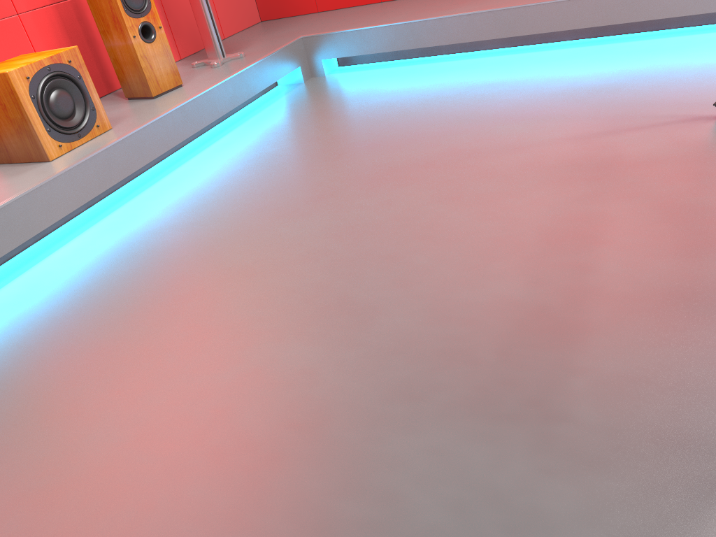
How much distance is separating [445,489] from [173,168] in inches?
88.7

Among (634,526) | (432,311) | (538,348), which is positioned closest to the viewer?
(634,526)

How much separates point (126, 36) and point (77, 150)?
749 mm

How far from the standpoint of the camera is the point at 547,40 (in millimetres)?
3401

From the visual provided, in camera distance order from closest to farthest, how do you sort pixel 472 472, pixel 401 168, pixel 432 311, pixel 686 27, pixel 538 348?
pixel 472 472 < pixel 538 348 < pixel 432 311 < pixel 401 168 < pixel 686 27

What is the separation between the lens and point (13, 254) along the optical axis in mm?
2373

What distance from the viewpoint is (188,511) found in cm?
113

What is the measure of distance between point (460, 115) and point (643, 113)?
739 millimetres

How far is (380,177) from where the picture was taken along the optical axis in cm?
228

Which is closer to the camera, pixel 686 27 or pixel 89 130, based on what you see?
pixel 89 130

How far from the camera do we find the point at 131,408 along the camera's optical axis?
1.43 meters

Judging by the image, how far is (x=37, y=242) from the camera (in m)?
2.44

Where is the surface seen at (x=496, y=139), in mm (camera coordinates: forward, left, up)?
(2361, -529, 491)

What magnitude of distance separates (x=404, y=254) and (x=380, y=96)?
5.49ft

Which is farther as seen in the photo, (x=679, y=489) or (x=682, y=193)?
(x=682, y=193)

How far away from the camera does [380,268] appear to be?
1.73m

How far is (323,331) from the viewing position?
1528 millimetres

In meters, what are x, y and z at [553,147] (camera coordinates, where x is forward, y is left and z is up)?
(2.18, -0.69, 0.42)

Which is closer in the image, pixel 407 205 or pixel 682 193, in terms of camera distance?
pixel 682 193

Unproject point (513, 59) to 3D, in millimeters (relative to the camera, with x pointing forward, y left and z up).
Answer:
(3275, -822, 1106)

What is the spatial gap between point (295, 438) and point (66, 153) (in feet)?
6.12

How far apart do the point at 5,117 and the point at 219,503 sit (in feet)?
6.57

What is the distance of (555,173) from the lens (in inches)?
78.9
